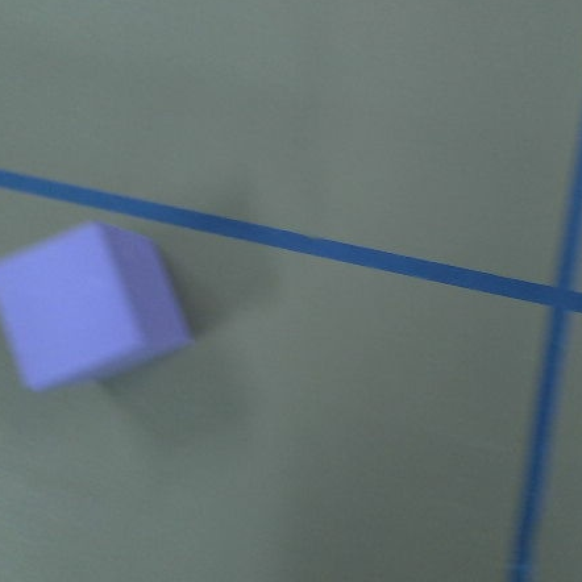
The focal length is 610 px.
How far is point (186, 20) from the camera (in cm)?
35.1
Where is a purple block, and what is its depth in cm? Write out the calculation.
Location: (88, 308)
Edges: (5, 335), (166, 272)
Size in pixels = √((166 − 5)² + (335 − 272)²) = 173 px
Actual size ≈ 8.2 cm
Depth = focal length × actual size / size in pixels = 610 × 8.2 / 173 = 28.9 cm
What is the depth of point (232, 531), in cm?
33.0
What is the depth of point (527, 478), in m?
0.311
